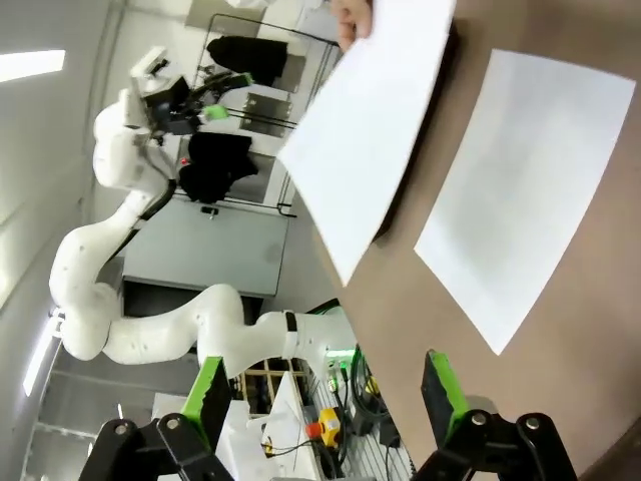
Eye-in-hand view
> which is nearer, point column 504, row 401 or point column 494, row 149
point column 504, row 401
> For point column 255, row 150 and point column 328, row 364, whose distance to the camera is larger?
point column 255, row 150
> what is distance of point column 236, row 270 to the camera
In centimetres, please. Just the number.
501.3
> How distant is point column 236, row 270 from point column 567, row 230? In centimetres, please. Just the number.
496.1
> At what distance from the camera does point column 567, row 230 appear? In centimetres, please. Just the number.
27.1
